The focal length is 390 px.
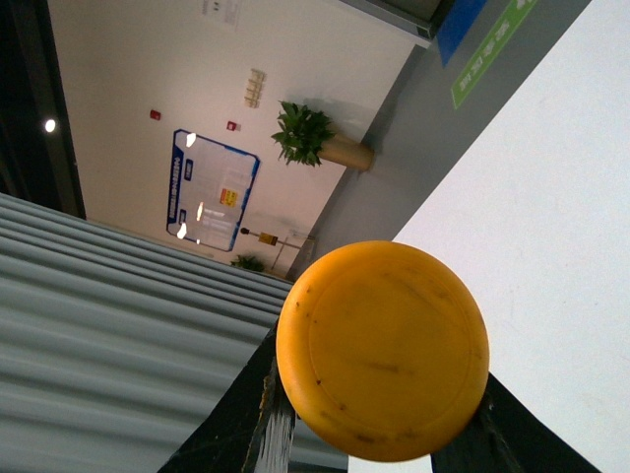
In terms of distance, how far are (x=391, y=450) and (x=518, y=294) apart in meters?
0.391

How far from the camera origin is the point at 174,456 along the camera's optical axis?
57 mm

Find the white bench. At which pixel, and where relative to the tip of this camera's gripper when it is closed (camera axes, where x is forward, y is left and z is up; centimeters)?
(551, 197), offset (29.5, -23.2, 6.7)

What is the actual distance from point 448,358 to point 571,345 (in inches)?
12.84

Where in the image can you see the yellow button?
(383,347)

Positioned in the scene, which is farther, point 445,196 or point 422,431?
point 445,196

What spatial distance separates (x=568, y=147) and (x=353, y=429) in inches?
16.99

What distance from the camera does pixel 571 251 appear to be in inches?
13.87

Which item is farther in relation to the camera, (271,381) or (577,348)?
(577,348)

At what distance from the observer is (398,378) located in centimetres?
6.8

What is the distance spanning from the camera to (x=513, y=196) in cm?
45.4

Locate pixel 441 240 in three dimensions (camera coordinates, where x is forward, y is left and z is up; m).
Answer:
(0.585, -0.188, 0.001)

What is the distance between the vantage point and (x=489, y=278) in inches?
17.80

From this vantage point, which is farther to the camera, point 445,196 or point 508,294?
point 445,196

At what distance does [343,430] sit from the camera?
6.5 cm

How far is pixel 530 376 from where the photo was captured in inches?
14.04

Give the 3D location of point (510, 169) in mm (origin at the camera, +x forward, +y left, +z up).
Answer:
(476, -238, 87)

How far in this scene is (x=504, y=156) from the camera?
495 millimetres

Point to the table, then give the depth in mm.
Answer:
(551,177), 404 mm

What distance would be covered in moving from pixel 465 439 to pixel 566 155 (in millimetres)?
411
